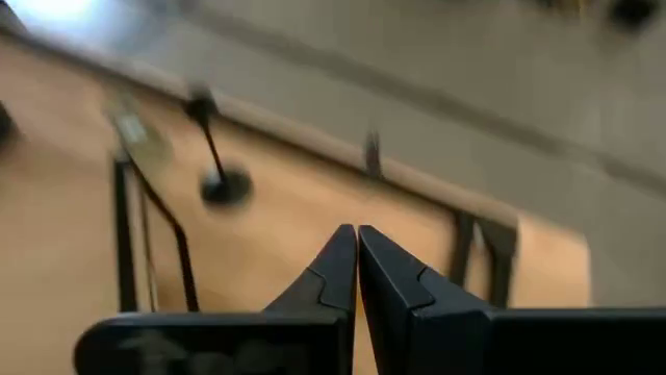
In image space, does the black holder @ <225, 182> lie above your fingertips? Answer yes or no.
Yes.
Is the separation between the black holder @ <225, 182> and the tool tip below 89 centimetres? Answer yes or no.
Yes.
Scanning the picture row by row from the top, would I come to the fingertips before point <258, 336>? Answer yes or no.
Yes.
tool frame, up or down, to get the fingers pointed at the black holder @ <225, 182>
Down.
